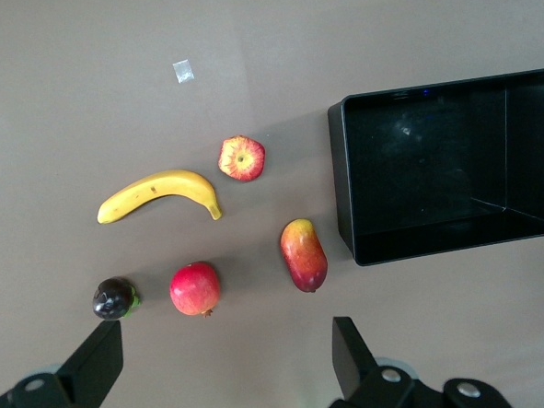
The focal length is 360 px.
Q1. Is it untrue that the banana is not left of the apple?
A1. yes

Q2. After swapping the apple with the banana, is the apple on the left or right side of the banana, as seen by the camera?
A2. left

